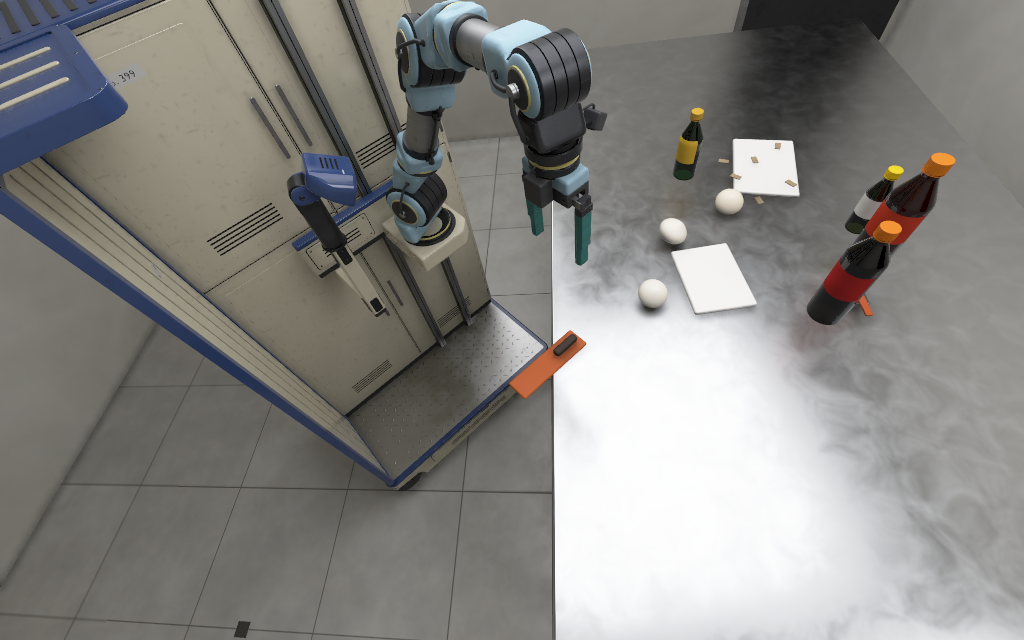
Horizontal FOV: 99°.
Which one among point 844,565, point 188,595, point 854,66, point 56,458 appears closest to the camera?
point 844,565

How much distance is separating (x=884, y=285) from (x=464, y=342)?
1.32 m

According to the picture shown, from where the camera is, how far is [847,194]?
1.07m

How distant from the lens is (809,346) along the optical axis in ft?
2.84

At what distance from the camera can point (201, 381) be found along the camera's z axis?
6.780ft

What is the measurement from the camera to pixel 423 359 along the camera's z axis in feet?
5.85

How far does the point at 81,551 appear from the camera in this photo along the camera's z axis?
5.551 feet

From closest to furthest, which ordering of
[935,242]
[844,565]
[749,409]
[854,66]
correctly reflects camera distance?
[844,565] < [749,409] < [935,242] < [854,66]

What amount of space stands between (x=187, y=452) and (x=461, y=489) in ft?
3.96

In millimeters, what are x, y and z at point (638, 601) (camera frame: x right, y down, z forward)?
(192, 428, 673)

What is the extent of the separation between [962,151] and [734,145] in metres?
0.53

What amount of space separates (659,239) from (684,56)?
863mm

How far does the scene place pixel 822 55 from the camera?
4.620ft

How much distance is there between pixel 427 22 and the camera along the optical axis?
1.991 ft

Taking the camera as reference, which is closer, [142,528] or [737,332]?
[737,332]

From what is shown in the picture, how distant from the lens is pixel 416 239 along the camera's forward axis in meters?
1.12

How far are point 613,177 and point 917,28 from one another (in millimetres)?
2076

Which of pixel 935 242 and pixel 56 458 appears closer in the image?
pixel 935 242

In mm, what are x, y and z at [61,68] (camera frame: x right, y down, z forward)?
(-572, -320, 563)

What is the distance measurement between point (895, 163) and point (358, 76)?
4.319ft

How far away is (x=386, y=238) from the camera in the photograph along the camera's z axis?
1.27 m

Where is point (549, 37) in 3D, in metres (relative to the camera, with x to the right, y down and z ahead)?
(0.037, -0.275, 0.431)

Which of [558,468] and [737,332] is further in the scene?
[737,332]
